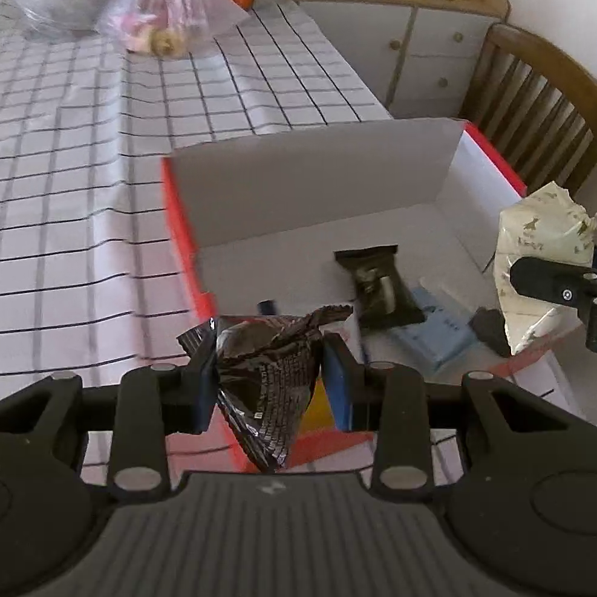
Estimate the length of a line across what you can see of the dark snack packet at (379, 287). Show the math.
Physical size ≈ 6.9 cm
Endpoints: (365, 248), (394, 327)
Apparent size = √((394 - 365)² + (327 - 248)²) = 84 px
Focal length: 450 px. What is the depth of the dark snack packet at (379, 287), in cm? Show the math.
Distance from the camera = focal length × physical size / apparent size = 450 × 6.9 / 84 = 37.0 cm
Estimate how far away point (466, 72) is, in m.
1.04
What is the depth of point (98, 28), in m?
0.63
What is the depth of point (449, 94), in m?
1.09
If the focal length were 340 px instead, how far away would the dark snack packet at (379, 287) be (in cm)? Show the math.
Distance from the camera = focal length × physical size / apparent size = 340 × 6.9 / 84 = 27.9 cm
